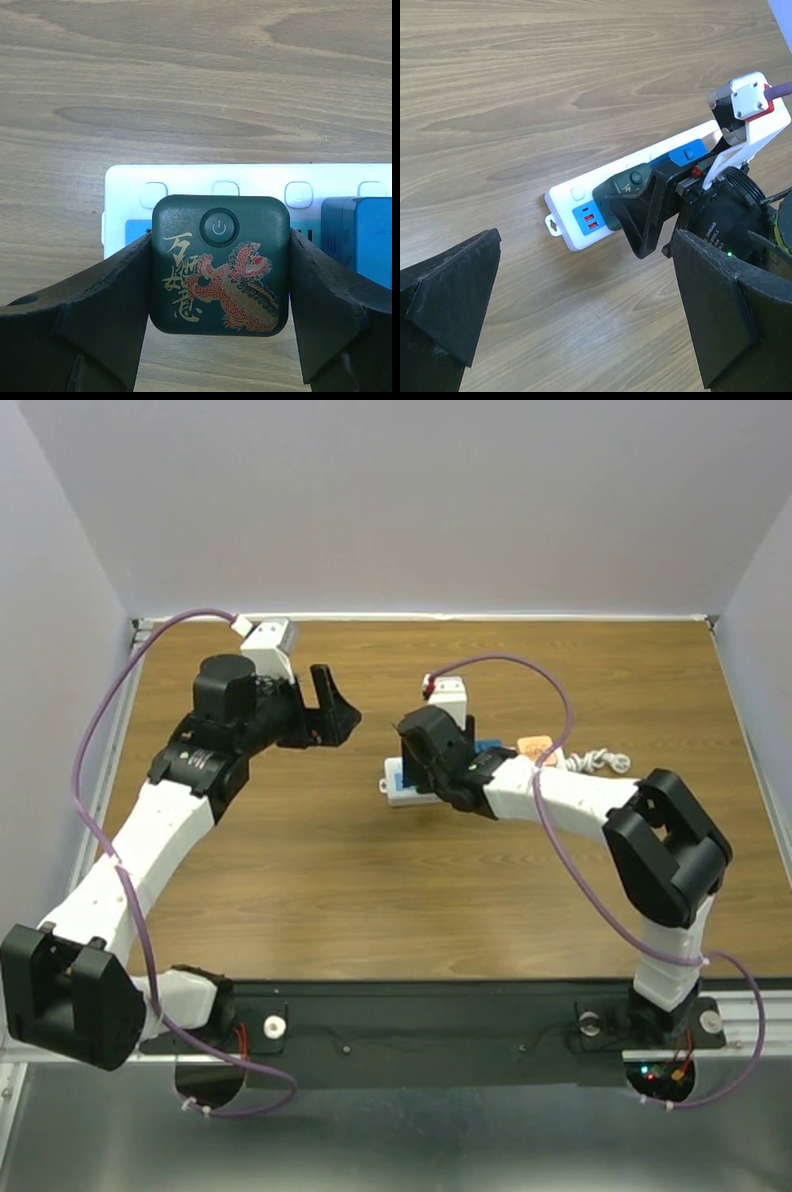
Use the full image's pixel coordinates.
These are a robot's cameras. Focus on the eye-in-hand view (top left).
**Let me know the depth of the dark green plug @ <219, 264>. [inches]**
5.0

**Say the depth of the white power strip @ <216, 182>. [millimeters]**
187

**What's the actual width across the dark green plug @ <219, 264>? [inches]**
2.1

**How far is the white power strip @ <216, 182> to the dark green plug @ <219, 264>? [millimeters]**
70

